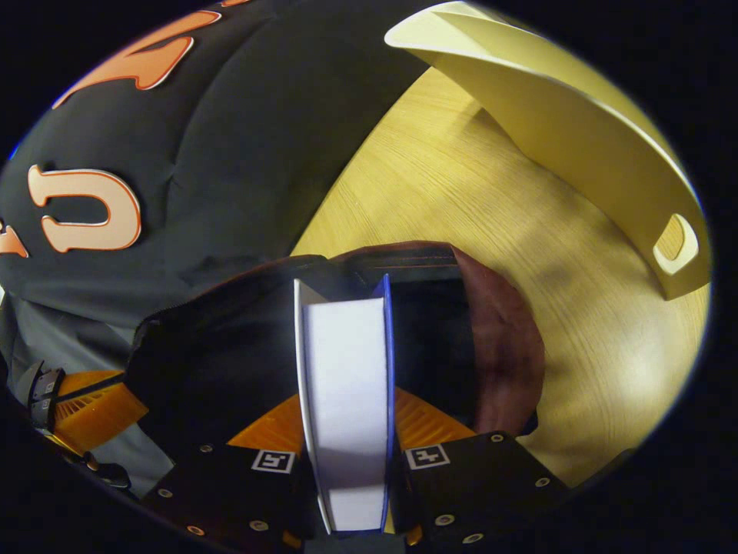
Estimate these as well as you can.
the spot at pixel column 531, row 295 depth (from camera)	19.5 cm.
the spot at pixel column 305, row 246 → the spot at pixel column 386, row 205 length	26.6 cm.
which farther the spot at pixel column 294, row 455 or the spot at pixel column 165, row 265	The spot at pixel column 165, row 265.
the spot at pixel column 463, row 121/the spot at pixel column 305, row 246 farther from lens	The spot at pixel column 305, row 246.
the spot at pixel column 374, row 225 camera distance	38.2 cm.
